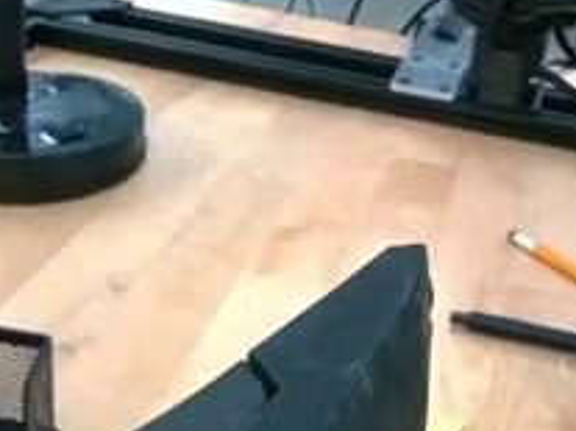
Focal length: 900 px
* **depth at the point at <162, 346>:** 45.1cm.
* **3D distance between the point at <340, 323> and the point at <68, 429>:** 34.3cm.
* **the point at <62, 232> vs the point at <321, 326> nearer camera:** The point at <321, 326>.
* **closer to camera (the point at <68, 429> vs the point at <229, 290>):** The point at <68, 429>.
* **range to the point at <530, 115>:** 66.4cm.
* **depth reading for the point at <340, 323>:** 8.4cm.
